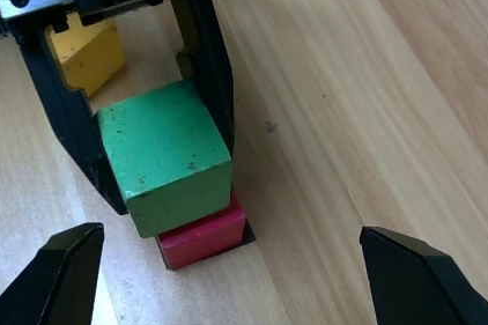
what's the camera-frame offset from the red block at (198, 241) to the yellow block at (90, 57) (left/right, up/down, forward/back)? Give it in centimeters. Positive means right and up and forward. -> -6.1, +10.3, +4.8
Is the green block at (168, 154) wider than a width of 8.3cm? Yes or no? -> no
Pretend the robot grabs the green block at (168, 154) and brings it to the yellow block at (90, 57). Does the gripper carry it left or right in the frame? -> left
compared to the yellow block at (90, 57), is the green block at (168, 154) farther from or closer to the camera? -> closer
